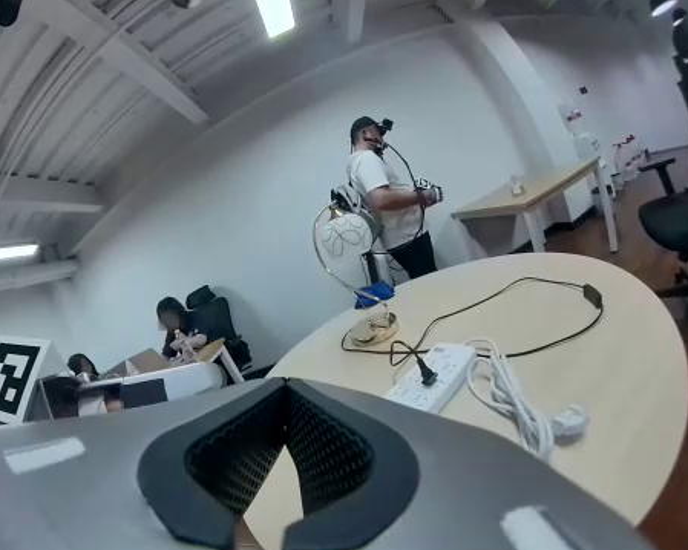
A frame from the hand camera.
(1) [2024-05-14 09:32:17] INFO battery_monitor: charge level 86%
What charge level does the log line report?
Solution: The log line reports a charge level of 86%.
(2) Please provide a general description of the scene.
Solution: The photo shows a room with white walls and an exposed white ceiling, viewed at a tilt from above a gripper. A round, light wood table in the foreground holds a lamp, a white power strip and cables. A person wearing a cap and head-mounted equipment stands behind it, and other people are near desks on the left.
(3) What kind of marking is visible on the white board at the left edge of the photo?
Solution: A black-and-white square marker pattern
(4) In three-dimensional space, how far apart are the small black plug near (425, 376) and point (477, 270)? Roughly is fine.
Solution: Best guess: 0.53 meters.
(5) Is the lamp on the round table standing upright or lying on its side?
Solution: Standing upright
